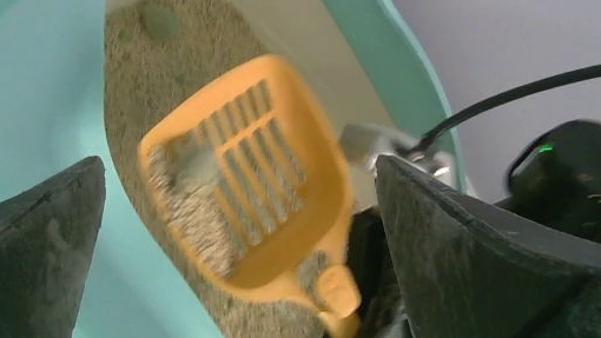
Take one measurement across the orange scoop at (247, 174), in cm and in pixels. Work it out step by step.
Real size ≈ 14.4 cm
Edge pixels: (204, 87), (322, 322)
Size in pixels = sqrt((322 - 204)^2 + (322 - 87)^2) = 263 px
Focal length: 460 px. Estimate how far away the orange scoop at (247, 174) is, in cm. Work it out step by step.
Distance = focal length * real size / size in pixels = 460 * 14.4 / 263 = 25.2 cm
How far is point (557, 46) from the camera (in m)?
0.595
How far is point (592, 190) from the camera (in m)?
0.236
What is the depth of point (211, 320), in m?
0.184
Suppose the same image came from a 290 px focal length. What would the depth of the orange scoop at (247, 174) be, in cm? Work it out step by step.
Distance = focal length * real size / size in pixels = 290 * 14.4 / 263 = 15.9 cm
